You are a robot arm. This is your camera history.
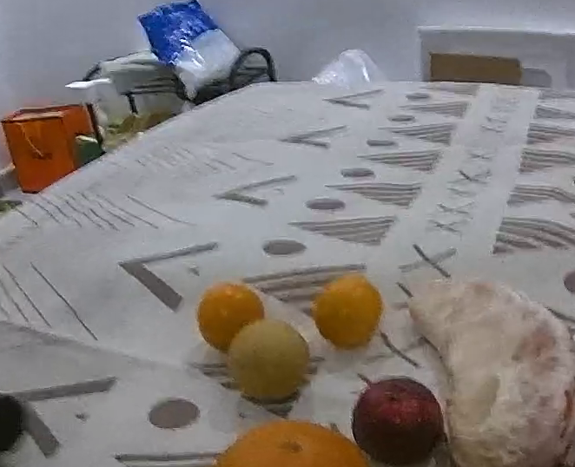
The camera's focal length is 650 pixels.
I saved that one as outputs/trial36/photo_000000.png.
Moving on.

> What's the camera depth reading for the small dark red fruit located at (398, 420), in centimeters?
17.1 centimeters.
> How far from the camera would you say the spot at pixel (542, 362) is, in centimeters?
17.6 centimeters.
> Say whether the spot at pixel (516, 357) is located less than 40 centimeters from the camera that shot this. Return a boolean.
True
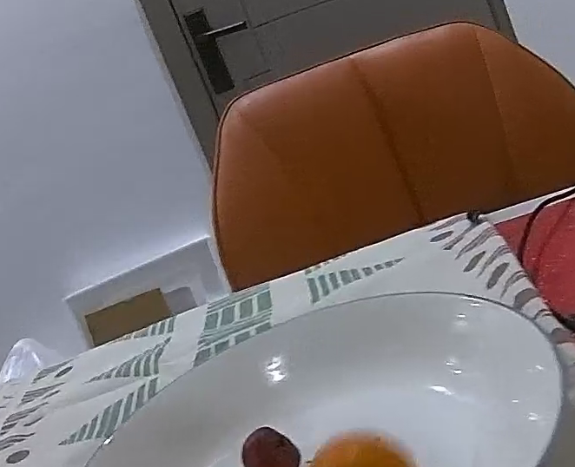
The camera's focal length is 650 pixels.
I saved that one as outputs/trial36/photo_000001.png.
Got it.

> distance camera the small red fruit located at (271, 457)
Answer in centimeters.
25.8 centimeters.
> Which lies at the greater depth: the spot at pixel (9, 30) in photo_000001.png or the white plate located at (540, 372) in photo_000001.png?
The spot at pixel (9, 30) in photo_000001.png.
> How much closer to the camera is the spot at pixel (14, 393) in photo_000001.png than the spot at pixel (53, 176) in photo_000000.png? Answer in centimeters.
193.0 centimeters.
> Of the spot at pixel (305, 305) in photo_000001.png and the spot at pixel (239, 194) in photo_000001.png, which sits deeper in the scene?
The spot at pixel (239, 194) in photo_000001.png.
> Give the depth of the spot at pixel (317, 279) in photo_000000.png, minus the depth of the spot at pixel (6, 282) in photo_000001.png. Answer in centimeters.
-155.3 centimeters.
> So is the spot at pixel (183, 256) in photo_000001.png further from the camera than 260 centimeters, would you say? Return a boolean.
False
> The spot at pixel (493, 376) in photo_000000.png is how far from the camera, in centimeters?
18.1 centimeters.
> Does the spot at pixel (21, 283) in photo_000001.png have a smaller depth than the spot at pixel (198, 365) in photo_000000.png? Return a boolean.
False
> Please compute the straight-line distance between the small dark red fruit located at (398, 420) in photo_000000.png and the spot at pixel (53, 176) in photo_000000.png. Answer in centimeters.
250.3 centimeters.
